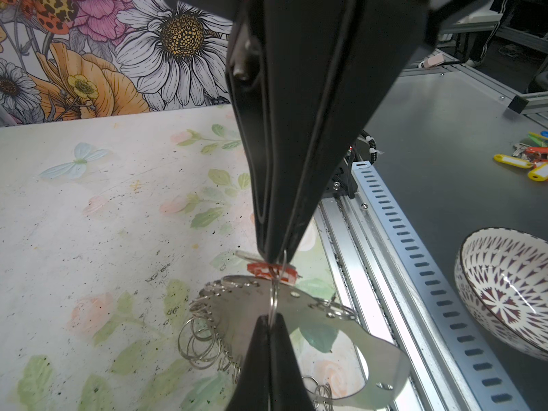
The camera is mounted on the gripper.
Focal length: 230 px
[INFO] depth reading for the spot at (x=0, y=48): 49.5 centimeters
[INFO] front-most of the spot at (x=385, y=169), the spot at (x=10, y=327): The spot at (x=10, y=327)
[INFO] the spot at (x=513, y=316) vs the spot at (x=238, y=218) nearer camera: The spot at (x=513, y=316)
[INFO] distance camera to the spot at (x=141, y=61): 55.4 centimeters
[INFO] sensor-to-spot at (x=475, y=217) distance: 33.0 centimeters
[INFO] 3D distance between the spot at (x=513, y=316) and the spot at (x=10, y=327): 52.6 centimeters
